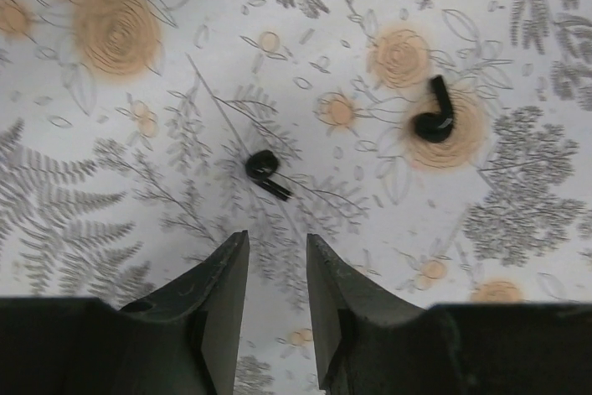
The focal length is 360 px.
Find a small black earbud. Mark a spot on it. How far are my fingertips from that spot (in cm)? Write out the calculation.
Where the fingertips would meet: pixel (276, 243), depth ≈ 14.9 cm
Small black earbud: pixel (263, 162), depth ≈ 18.6 cm
Ahead = object depth − fingertip depth = 18.6 − 14.9 = 3.7 cm
Right of the fingertips ≈ -0.7 cm
Down from the fingertips ≈ -3.7 cm
Straight-line distance = √(ahead² + right² + down²) = √(3.7² + (-0.7)² + (-3.7)²) = 5.3 cm
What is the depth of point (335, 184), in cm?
19.4
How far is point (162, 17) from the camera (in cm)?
17.7
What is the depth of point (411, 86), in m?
0.178
